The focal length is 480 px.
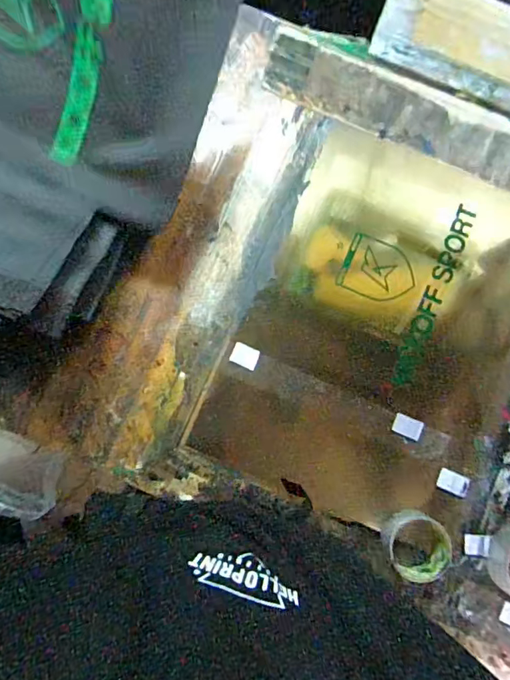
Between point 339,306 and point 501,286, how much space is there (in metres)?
0.250

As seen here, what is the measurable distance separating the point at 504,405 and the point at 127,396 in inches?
21.79

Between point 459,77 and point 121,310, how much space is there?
1.749ft

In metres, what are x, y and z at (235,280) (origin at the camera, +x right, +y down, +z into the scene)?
(-0.029, -0.090, 0.717)

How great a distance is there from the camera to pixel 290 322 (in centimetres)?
71.9

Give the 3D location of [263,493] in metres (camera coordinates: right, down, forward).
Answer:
(0.012, 0.218, 0.679)

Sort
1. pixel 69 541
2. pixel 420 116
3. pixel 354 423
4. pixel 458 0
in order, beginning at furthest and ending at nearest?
pixel 354 423 > pixel 69 541 > pixel 420 116 > pixel 458 0

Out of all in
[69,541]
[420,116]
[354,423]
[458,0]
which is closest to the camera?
[458,0]

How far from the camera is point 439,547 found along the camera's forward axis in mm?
658

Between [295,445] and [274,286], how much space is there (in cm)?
23.8

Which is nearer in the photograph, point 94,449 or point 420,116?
point 420,116

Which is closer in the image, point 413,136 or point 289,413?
point 413,136

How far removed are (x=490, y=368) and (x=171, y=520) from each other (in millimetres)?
513

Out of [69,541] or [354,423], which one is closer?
[69,541]

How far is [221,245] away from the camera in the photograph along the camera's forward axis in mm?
724

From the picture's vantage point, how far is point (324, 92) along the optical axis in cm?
31.5

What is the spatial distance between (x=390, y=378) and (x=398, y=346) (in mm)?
49

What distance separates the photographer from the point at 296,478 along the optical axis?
2.247ft

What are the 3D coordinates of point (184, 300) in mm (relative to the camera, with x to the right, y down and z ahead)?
(-106, -60, 717)

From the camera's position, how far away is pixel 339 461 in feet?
2.281

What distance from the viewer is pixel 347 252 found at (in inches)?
28.80

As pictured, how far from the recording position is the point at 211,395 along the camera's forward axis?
2.301ft

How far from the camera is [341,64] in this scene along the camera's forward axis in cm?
30.3
